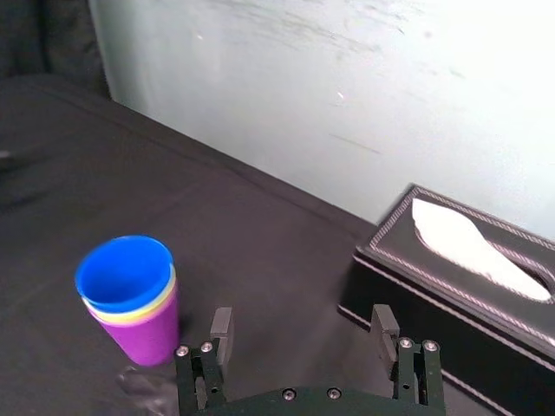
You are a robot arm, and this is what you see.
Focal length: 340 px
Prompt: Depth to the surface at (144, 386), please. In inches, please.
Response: 11.1 in

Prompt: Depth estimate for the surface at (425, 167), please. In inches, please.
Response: 24.9 in

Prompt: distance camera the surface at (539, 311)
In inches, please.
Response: 9.7 in

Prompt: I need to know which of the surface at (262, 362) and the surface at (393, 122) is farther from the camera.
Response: the surface at (393, 122)

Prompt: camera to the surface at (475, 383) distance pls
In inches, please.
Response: 10.9 in

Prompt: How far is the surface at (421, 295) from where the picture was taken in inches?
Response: 10.4 in

